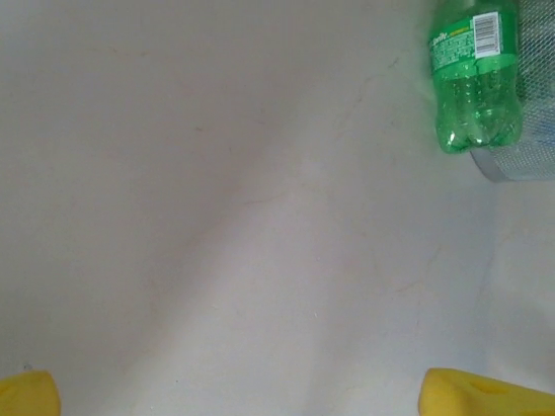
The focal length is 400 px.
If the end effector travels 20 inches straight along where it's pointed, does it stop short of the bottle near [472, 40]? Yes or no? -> No.
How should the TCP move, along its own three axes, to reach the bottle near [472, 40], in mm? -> The hand-frame displacement from the fingertips to the bottle near [472, 40] is 181 millimeters to the right, 80 millimeters up and 272 millimeters forward.
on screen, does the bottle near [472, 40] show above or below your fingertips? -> The bottle near [472, 40] appears above the fingertips in the photo.
